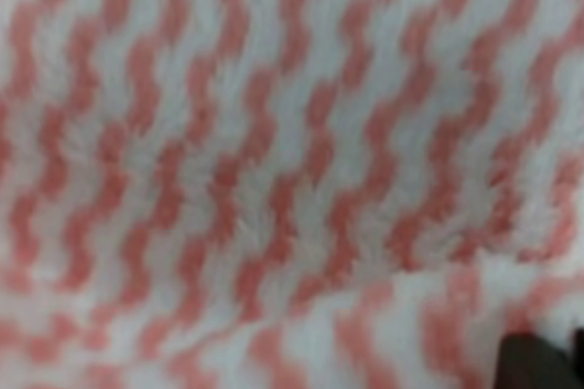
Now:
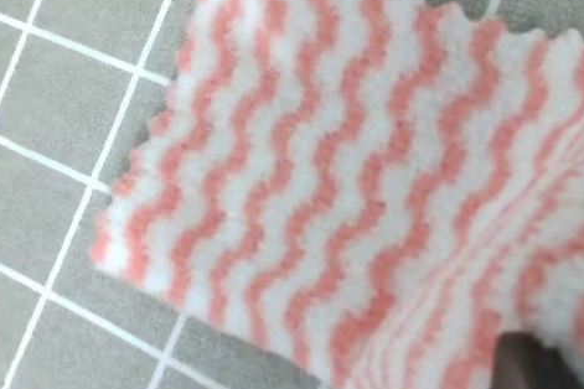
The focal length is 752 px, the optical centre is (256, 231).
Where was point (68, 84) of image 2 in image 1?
out of view
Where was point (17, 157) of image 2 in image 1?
out of view
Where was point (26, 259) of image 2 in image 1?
out of view
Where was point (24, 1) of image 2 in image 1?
out of view
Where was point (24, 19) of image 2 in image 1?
out of view
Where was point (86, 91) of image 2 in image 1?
out of view
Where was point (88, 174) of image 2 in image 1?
out of view
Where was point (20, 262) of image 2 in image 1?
out of view
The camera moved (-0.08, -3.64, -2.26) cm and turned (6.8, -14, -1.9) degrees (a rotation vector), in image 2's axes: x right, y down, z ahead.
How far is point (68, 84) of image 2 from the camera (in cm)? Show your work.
Same point in image 1: out of view, so can't triangulate
Depth by eye ~ 25.0 cm
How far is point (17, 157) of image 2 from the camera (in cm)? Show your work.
Same point in image 1: out of view, so can't triangulate
Depth by eye ~ 25.4 cm
